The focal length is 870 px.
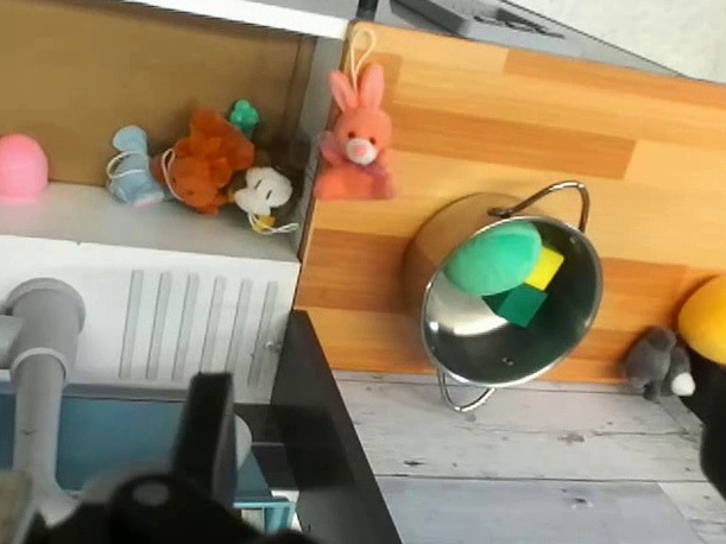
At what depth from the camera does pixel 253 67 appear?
61.0 centimetres

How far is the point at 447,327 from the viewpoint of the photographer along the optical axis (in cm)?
60.9

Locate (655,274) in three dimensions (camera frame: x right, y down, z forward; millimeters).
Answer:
(232, 3, 702)

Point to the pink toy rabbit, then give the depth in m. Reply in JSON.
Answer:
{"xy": [358, 139], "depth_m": 0.537}

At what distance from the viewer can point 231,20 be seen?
592mm

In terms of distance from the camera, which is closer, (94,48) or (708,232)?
(94,48)

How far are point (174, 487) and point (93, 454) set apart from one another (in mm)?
375

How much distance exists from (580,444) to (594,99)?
0.814ft

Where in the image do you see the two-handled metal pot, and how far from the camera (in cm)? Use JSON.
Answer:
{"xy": [535, 346], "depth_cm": 62.6}

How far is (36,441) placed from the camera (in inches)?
16.80

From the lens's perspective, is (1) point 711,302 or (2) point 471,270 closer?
(2) point 471,270

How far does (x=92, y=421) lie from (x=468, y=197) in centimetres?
29.6

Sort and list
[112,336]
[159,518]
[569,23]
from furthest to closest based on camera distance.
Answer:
1. [569,23]
2. [112,336]
3. [159,518]

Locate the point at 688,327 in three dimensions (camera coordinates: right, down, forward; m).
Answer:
(0.259, 0.044, 0.701)

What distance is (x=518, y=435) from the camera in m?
0.619

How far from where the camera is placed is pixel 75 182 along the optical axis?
61.4 cm

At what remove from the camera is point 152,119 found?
1.996 feet

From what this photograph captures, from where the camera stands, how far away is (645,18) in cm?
132.1

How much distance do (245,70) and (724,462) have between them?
0.506m
